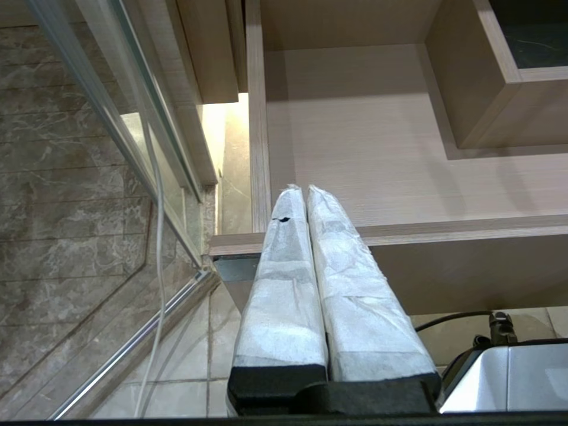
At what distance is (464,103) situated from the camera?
0.455 m

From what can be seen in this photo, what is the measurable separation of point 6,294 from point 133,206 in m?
0.233

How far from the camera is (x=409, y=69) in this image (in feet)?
1.763

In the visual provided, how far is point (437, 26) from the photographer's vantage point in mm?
501

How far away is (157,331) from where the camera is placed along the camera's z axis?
1.796 ft

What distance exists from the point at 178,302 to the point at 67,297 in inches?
6.96

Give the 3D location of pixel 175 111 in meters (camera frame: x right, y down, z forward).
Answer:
(-0.146, -0.134, 0.502)

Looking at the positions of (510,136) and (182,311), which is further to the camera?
(182,311)

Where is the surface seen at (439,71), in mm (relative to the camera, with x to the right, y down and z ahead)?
(202, -186, 508)

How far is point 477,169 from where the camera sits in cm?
46.2

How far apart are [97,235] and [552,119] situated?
2.153 feet

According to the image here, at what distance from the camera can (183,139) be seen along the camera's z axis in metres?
0.537

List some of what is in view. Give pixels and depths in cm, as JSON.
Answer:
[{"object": "tiled floor", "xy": [9, 177], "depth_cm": 66.1}]

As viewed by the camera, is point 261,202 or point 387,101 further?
point 387,101

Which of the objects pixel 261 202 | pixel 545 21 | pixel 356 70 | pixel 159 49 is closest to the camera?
pixel 261 202

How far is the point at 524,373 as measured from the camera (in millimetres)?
378

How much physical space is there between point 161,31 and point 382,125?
285mm

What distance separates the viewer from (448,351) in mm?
547
